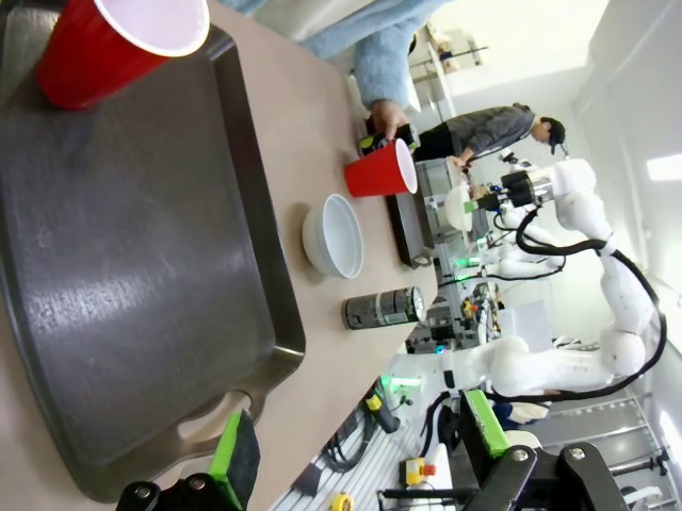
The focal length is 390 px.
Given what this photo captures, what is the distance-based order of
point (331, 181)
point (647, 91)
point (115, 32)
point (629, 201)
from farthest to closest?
point (629, 201) → point (647, 91) → point (331, 181) → point (115, 32)

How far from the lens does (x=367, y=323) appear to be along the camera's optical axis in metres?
0.544

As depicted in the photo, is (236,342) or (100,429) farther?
(236,342)

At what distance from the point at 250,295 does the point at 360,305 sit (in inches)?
7.63

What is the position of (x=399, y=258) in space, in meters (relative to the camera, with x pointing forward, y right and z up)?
(0.814, 0.141, 0.012)

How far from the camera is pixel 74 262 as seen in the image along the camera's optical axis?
9.08 inches

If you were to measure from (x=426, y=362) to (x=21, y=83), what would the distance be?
107.6cm

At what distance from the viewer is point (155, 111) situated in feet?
1.032

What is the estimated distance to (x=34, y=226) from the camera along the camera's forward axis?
20.4 cm

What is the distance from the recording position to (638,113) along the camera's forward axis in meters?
2.586

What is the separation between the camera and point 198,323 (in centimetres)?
33.3

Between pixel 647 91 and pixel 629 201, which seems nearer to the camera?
pixel 647 91

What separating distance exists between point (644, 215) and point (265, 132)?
156.21 inches

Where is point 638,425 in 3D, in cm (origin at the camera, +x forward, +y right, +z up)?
(277.8, 310.3, -163.7)

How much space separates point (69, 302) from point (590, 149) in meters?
4.678

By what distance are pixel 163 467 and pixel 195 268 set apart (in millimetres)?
178

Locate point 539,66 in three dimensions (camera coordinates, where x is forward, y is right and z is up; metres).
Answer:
(3.072, 2.034, 1.939)

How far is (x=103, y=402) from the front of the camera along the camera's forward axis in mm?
232

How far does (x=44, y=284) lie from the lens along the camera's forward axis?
207mm

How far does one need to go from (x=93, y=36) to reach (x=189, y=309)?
23.6 cm

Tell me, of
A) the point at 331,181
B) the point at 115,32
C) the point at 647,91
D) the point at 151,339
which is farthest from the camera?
the point at 647,91

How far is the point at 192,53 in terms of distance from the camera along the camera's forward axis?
365 millimetres

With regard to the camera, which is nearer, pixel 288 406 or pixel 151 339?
pixel 151 339
